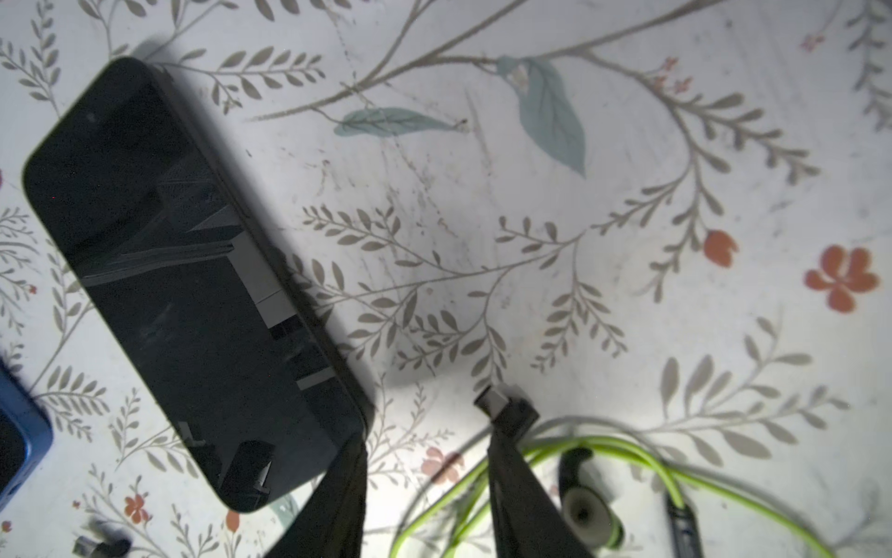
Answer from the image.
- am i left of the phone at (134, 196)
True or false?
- False
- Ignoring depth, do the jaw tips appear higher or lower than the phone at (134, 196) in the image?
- Lower
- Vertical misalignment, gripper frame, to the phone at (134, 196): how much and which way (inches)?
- Up 2.4 in
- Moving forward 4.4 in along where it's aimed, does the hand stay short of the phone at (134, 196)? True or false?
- False
